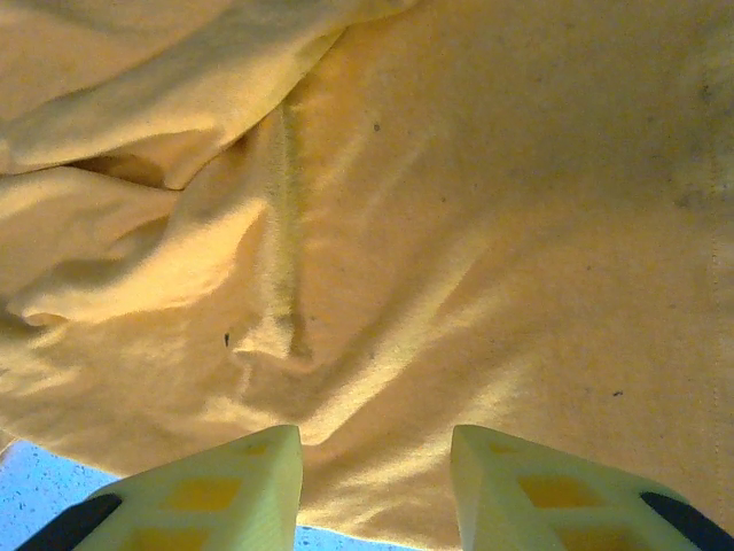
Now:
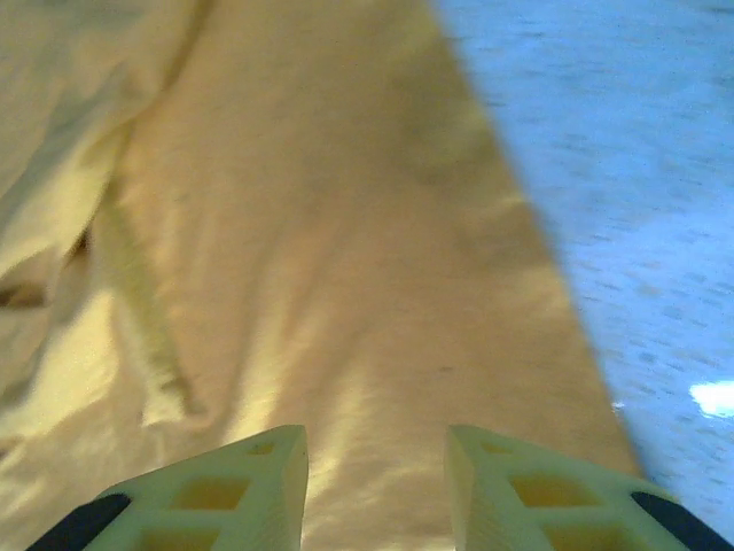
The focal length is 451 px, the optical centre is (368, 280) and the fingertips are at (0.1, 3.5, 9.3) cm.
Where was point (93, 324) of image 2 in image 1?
[232, 229]
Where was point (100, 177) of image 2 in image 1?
[298, 74]
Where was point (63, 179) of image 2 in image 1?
[269, 62]
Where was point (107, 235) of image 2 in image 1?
[275, 138]
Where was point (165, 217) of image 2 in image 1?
[347, 140]
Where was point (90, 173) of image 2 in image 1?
[293, 66]
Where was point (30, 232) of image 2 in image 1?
[200, 106]
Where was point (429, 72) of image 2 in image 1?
out of view
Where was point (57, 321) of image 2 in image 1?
[192, 213]
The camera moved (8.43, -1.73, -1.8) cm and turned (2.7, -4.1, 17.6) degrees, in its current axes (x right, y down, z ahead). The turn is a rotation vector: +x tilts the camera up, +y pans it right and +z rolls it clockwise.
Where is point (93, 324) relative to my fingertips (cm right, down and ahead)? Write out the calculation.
Match in image 1: (232, 229)
Lens distortion: small
Corrected for the turn = (232, 229) rotated by (-2.7, 4.1, -17.6) degrees = (261, 289)
Parallax in x = 261 - 93 = 168 px
Pixels from centre = 261 - 368 = -107 px
Depth = (focal length * move right - pixels from centre * move ahead) / parallax = (451 * 8.43 - (-107) * (-1.8)) / 168 = (3801.93 - 192.6) / 168 = 3609.33 / 168 = 21.5 cm
Right of the camera ~ -13.3 cm
Down from the camera ~ 2.1 cm
Offset = (right, down, depth) - fingertips = (-13.3, 2.1, 21.5) - (0.1, 3.5, 9.3) = (-13.4, -1.4, 12.2) cm
Is that point where the fingertips would close? no
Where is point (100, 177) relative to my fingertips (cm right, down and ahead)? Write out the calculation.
Match in image 1: (298, 74)
Lens distortion: small
Corrected for the turn = (298, 74) rotated by (-2.7, 4.1, -17.6) degrees = (277, 126)
Parallax in x = 277 - 100 = 177 px
Pixels from centre = 277 - 368 = -91 px
Depth = (focal length * move right - pixels from centre * move ahead) / parallax = (451 * 8.43 - (-91) * (-1.8)) / 177 = (3801.93 - 163.8) / 177 = 3638.13 / 177 = 20.6 cm
Right of the camera ~ -12.4 cm
Down from the camera ~ -4.8 cm
Offset = (right, down, depth) - fingertips = (-12.4, -4.8, 20.6) - (0.1, 3.5, 9.3) = (-12.5, -8.3, 11.3) cm
Is that point where the fingertips would close? no
